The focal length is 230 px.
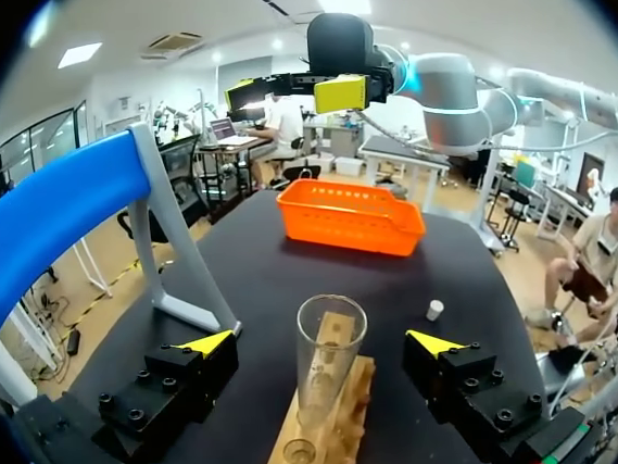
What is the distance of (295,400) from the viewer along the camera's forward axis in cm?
13.6

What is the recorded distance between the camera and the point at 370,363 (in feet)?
0.748

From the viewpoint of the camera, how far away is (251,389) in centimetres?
21.2

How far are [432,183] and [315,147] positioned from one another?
2620mm

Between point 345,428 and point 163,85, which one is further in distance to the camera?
point 163,85

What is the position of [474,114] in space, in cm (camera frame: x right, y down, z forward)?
(24.8, -18.7, 25.3)

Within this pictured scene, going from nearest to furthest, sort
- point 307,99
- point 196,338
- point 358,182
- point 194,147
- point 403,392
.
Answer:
point 403,392 < point 196,338 < point 194,147 < point 358,182 < point 307,99

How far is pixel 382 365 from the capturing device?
0.239 m

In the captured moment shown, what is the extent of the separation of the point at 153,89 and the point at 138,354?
17.561ft

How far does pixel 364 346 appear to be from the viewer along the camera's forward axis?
267 mm

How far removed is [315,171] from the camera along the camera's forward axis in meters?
1.820

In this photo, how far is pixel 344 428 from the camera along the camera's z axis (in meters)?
0.160

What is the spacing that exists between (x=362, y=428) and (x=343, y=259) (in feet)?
1.061

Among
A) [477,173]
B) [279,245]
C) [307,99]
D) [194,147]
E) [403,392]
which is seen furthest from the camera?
[307,99]

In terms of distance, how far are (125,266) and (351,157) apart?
3.468m

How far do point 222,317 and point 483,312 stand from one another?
0.414m

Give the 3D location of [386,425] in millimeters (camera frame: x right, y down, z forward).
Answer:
(80, 204, 170)

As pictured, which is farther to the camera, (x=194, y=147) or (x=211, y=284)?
(x=194, y=147)

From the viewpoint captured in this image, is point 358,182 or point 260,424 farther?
point 358,182

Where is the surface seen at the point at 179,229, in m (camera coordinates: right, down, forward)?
(-0.129, -0.004, 0.206)

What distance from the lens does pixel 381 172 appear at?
3.607m

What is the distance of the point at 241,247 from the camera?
1.502 feet

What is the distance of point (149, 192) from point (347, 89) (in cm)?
19.0
